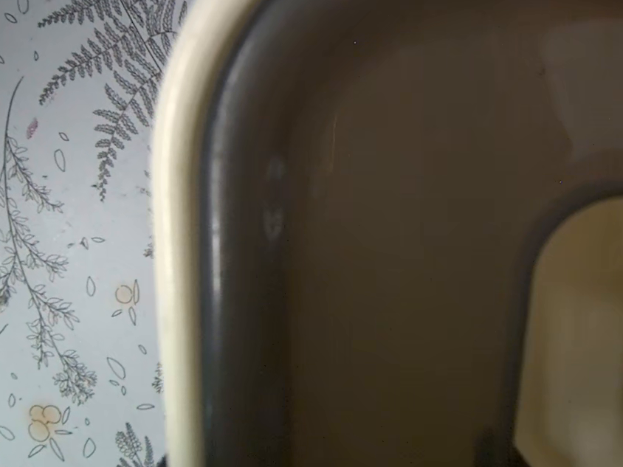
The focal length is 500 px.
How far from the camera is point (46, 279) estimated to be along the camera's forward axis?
223mm

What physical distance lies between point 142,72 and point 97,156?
3.8 cm

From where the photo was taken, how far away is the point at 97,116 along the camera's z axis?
206mm

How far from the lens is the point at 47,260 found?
0.221m

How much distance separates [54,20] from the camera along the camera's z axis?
196 mm

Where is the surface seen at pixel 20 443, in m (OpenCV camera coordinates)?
(-0.130, 0.086, 0.243)

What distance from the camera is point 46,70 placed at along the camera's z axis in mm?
201

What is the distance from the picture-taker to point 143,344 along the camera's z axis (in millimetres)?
231

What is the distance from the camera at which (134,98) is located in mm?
204

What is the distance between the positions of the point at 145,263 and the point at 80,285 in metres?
0.030

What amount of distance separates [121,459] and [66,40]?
17.5 cm

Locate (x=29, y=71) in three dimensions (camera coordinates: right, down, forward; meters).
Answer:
(-0.114, -0.062, 0.201)

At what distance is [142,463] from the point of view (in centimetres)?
24.5

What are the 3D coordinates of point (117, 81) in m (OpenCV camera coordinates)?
(-0.079, -0.059, 0.202)

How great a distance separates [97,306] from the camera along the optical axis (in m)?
0.226
